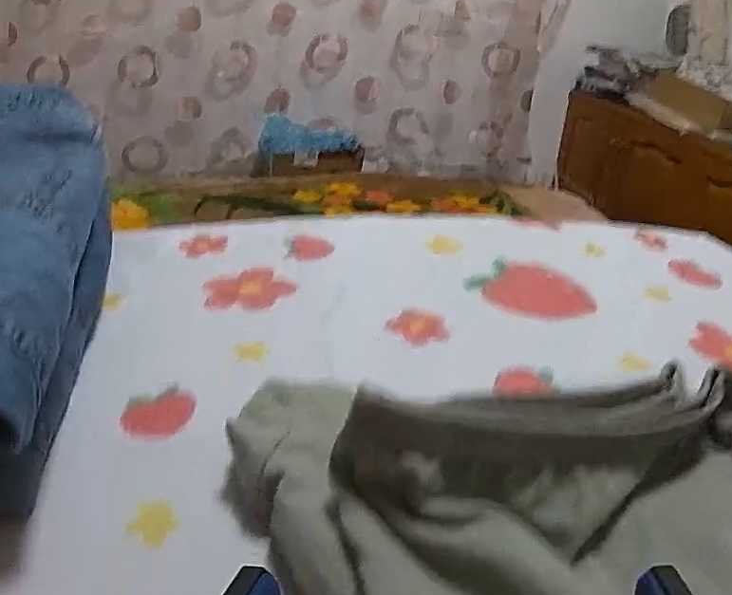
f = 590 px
Q: What distance separates the point located at (519, 545) from the surface at (696, 130)? Tell me briefly.
A: Around 188.8 centimeters, point to point.
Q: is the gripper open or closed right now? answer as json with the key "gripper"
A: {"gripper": "open"}
Q: What is the depth value of the surface at (654, 188)? Tell me briefly.
A: Looks like 180.3 centimeters.
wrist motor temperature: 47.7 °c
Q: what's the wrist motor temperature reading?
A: the wrist motor is at 47.7 °c.
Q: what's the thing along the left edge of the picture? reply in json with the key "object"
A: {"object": "folded blue denim clothing"}
Q: Looking at this photo, is the surface at (610, 17) farther from the camera than the surface at (661, 272)? Return a boolean.
A: true
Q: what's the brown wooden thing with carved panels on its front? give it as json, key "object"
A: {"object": "wooden cabinet"}
Q: How far does the camera sit from the point located at (519, 545)? Tell me briefly.
A: I'd say 14.5 centimeters.
